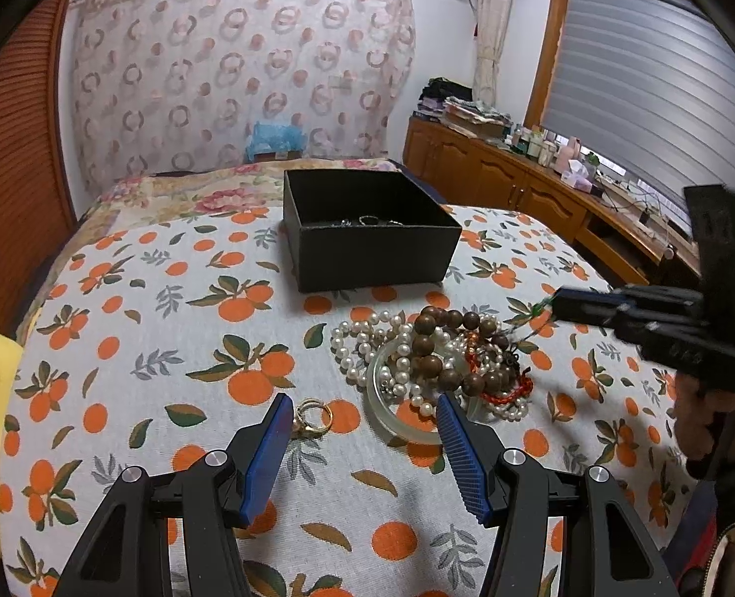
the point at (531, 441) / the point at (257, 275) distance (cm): 24
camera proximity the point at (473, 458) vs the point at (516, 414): point at (473, 458)
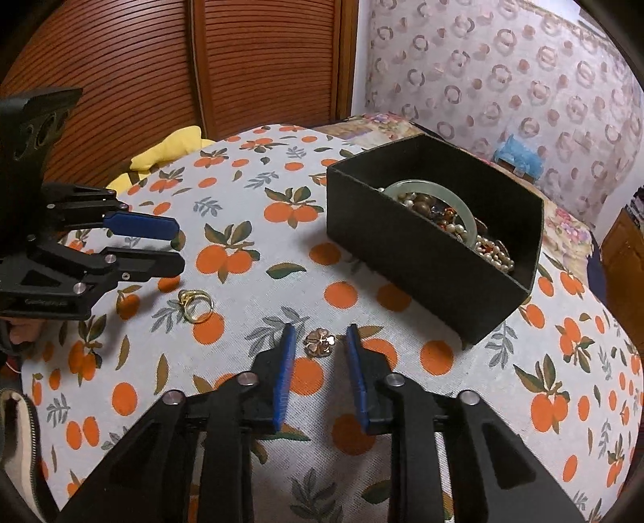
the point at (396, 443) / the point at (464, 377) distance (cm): 8
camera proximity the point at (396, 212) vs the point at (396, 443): point at (396, 443)
